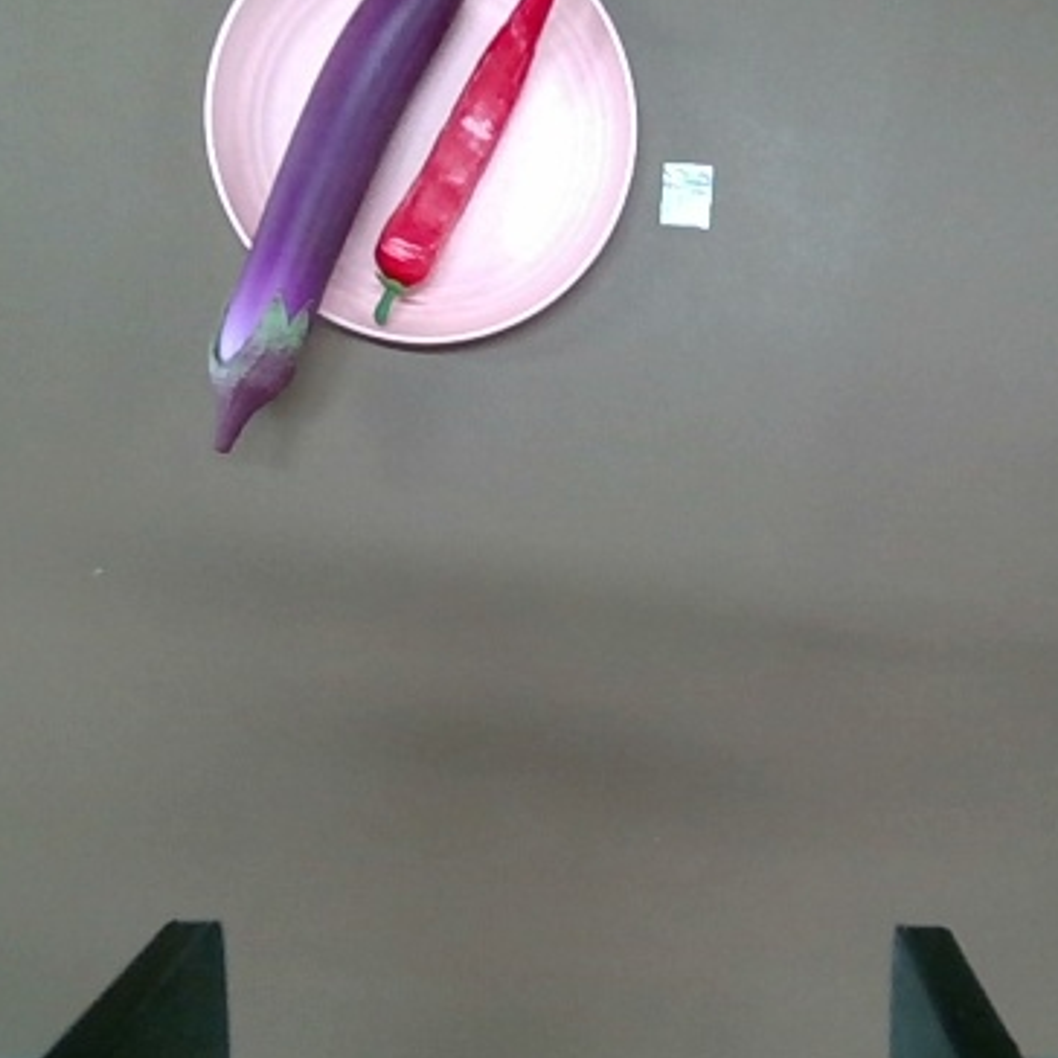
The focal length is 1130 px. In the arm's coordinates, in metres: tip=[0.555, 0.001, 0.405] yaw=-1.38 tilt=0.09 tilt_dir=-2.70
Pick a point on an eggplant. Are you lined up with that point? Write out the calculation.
Eggplant: pixel (335, 164)
Going straight down, the gripper lands at: (595, 505)
Offset right in the picture ≈ -0.111 m
Offset up in the picture ≈ 0.162 m
Picture right, in the arm's axes = (cos(yaw), sin(yaw)) = (cos(-1.38), sin(-1.38)) = (0.190, -0.982)
Picture up, in the arm's axes = (-sin(yaw), cos(yaw)) = (0.982, 0.190)
Move = offset right × picture right + offset up × picture up = -0.111 × (0.190, -0.982) + 0.162 × (0.982, 0.190) = (0.138, 0.140) m
Goal = tip + move = (0.555, 0.001) + (0.138, 0.140) = (0.693, 0.141) m
Distance to move = √(0.138² + 0.140²) = 0.197 m
Lined up (within 0.02 m)? 0.197 ≥ 0.02, so no
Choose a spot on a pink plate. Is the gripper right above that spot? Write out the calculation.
Pink plate: pixel (576, 164)
Going straight down, the gripper lands at: (595, 505)
Offset right in the picture ≈ -0.005 m
Offset up in the picture ≈ 0.166 m
Picture right, in the arm's axes = (cos(yaw), sin(yaw)) = (cos(-1.38), sin(-1.38)) = (0.190, -0.982)
Picture up, in the arm's axes = (-sin(yaw), cos(yaw)) = (0.982, 0.190)
Move = offset right × picture right + offset up × picture up = -0.005 × (0.190, -0.982) + 0.166 × (0.982, 0.190) = (0.162, 0.036) m
Goal = tip + move = (0.555, 0.001) + (0.162, 0.036) = (0.717, 0.037) m
Distance to move = √(0.162² + 0.036²) = 0.166 m
Lined up (within 0.02 m)? 0.166 ≥ 0.02, so no
